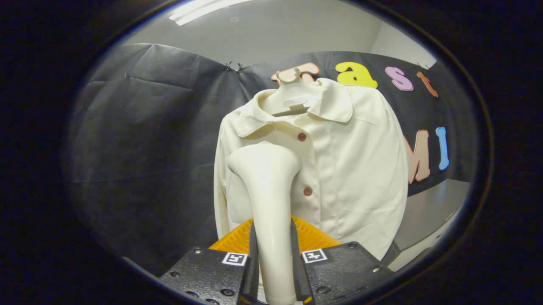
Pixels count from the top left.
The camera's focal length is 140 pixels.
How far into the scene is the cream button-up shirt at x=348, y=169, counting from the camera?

Maybe 19.4cm.

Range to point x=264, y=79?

I'd estimate 75.4cm.

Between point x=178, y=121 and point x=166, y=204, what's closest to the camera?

point x=166, y=204

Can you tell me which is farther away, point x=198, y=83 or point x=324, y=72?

Point x=324, y=72 is further.

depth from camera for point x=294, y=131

Roughly 22.7cm from the viewpoint.

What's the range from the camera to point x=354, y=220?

It's roughly 17.3cm from the lens.

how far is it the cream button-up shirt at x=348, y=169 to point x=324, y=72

It comes to 74.6cm.

